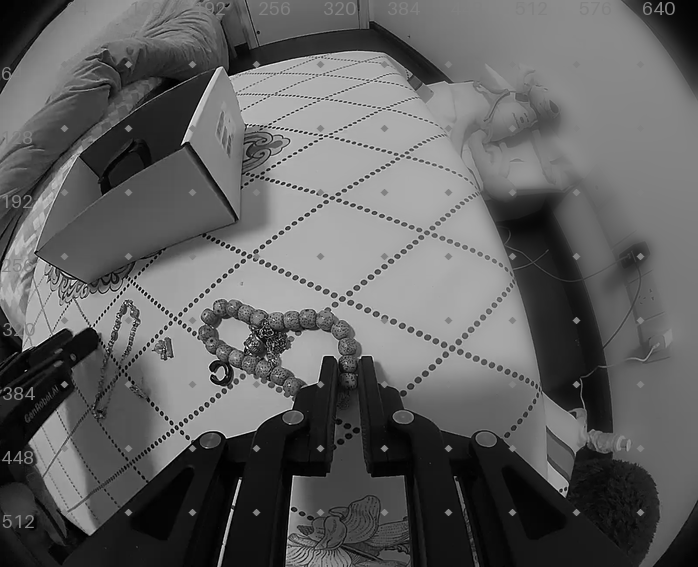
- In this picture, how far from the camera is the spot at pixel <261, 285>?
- about 15.0 cm
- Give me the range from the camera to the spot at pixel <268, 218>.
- about 16.5 cm
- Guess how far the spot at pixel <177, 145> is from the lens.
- about 19.1 cm
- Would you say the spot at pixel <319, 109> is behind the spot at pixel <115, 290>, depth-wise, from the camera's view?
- yes
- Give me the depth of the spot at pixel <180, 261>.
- about 16.0 cm
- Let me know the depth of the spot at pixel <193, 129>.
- about 10.1 cm
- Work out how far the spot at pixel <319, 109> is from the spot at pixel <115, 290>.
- about 23.7 cm
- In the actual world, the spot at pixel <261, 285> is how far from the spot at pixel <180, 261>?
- about 6.9 cm
